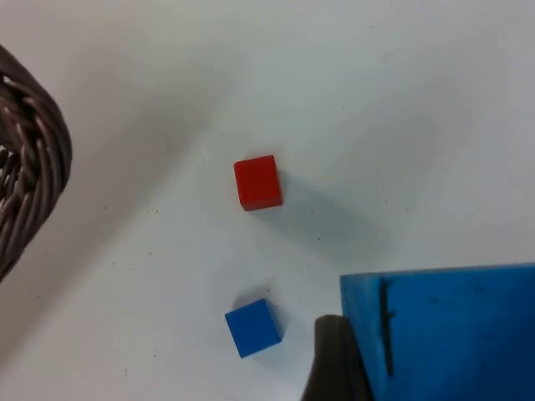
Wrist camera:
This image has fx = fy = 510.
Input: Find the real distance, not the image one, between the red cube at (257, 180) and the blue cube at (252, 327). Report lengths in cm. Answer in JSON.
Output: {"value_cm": 9.8}
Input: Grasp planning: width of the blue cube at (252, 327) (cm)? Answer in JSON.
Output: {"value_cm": 3.0}
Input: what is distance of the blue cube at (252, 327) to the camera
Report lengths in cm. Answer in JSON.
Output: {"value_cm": 32.8}
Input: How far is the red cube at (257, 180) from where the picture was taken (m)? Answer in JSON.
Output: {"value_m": 0.348}
